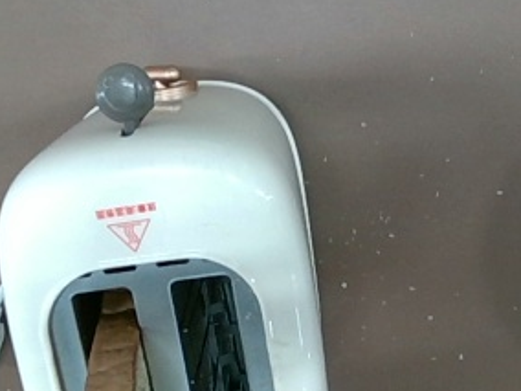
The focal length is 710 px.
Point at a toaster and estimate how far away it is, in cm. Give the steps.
Pixel: (171, 206)
Endpoints: (15, 350), (317, 312)
Size in pixels = √((317 − 15)² + (350 − 312)²) = 304 px
Actual size ≈ 12.8 cm
Distance from the camera = focal length × actual size ÷ size in pixels = 710 × 12.8 ÷ 304 = 29.9 cm
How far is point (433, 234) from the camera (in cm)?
45.5
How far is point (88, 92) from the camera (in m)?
0.432
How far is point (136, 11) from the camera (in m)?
0.420
